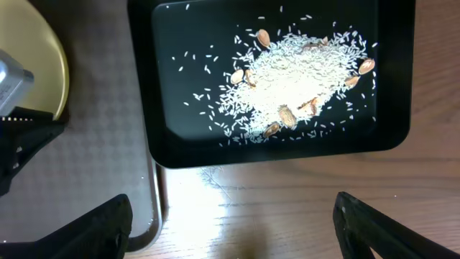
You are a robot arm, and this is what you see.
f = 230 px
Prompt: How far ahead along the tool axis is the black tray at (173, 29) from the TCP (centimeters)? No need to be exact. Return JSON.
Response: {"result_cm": 21}

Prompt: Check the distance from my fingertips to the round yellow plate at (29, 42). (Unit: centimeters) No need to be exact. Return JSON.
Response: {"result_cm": 31}

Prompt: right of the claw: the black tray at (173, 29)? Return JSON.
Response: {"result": false}

